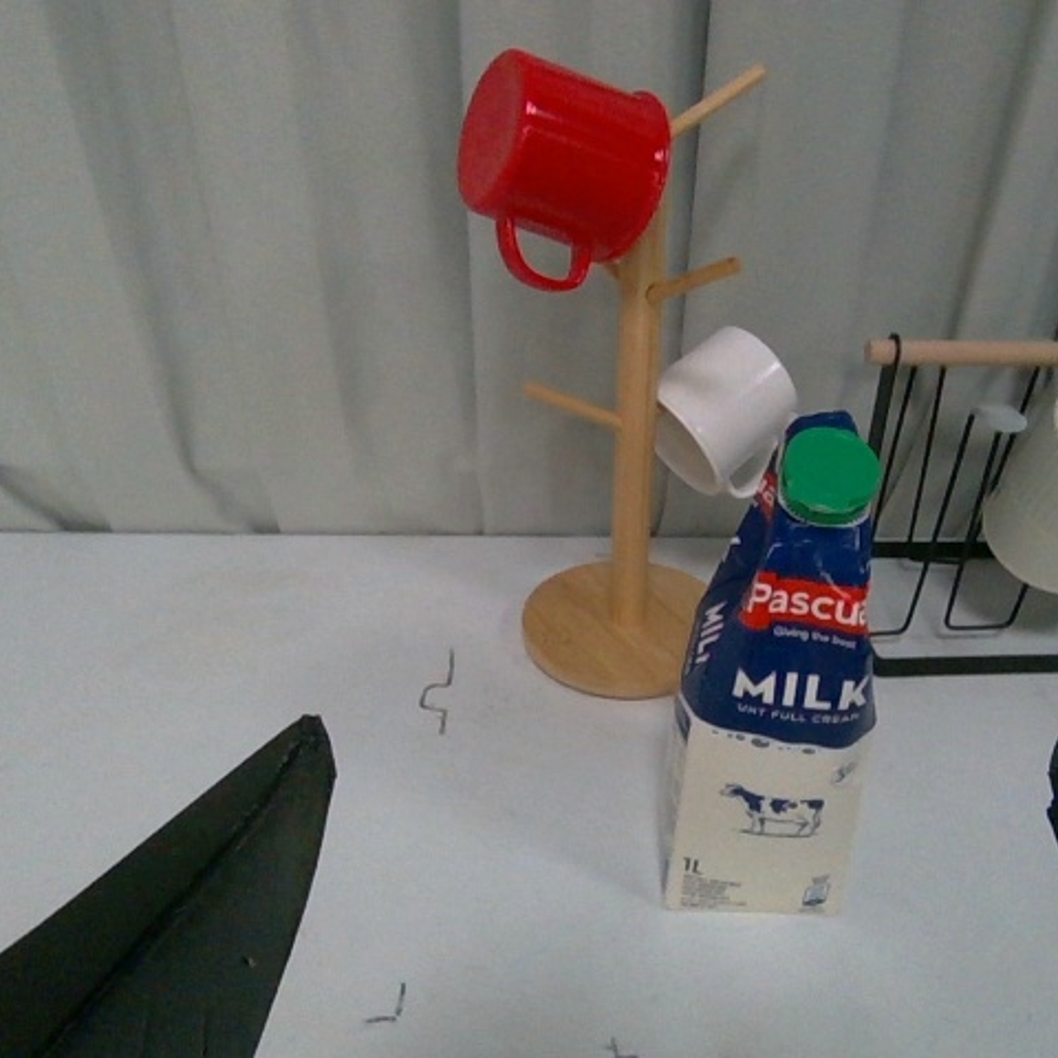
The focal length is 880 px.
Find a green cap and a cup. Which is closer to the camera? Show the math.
Green cap: pixel (827, 463), depth: about 27.4 cm
Cup: pixel (563, 153), depth: about 34.6 cm
Depths: 27.4 < 34.6
Answer: green cap
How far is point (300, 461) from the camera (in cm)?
57.4
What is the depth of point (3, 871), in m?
0.384
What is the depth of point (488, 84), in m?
0.358
